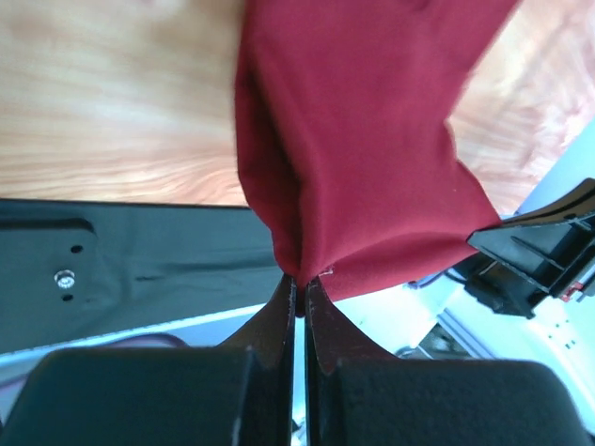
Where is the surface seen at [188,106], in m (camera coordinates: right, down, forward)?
(-0.061, -0.065, 0.206)

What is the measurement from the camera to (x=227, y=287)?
330 millimetres

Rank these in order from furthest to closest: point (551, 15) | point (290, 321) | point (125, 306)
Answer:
1. point (551, 15)
2. point (125, 306)
3. point (290, 321)

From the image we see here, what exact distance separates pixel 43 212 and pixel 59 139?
45 mm

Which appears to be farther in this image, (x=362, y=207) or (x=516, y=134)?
(x=516, y=134)

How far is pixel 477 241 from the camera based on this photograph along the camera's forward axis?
0.32 meters

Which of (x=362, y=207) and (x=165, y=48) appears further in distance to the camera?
(x=362, y=207)

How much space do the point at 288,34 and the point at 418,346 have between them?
97.4cm

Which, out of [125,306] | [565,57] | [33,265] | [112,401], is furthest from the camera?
[565,57]

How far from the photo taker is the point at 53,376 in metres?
0.03

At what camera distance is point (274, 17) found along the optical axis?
195 mm

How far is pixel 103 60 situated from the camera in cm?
16.8

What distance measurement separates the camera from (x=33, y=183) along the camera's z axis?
0.18m

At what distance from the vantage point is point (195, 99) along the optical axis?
205 millimetres

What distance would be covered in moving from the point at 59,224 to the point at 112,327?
4.29 inches

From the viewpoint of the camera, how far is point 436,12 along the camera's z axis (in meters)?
0.26

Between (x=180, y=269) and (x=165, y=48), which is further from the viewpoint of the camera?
(x=180, y=269)

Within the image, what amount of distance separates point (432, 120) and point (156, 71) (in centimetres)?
23.3

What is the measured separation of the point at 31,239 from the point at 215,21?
0.493 ft

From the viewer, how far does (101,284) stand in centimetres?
24.5

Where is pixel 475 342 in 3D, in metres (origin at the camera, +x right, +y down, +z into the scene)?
(0.408, 0.274, 0.827)

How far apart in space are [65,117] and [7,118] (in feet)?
0.07

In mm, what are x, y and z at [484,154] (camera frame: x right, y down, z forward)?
(243, -89, 471)
